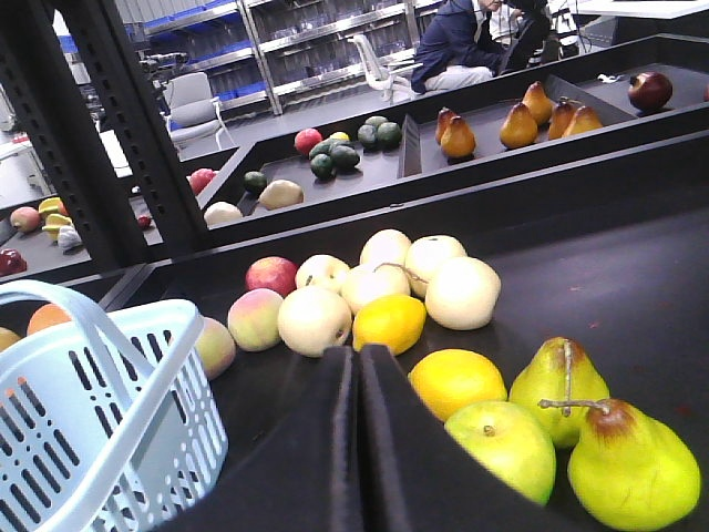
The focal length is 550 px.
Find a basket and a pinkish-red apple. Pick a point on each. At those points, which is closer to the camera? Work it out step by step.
Basket: at (114, 437), depth ~ 34.3 cm
Pinkish-red apple: at (252, 318), depth ~ 66.8 cm
Depths: 34.3 < 66.8
Answer: basket
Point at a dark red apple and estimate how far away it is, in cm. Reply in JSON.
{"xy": [650, 88], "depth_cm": 108.0}
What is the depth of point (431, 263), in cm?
65.9
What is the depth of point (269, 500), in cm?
6.4
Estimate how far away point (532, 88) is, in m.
1.226
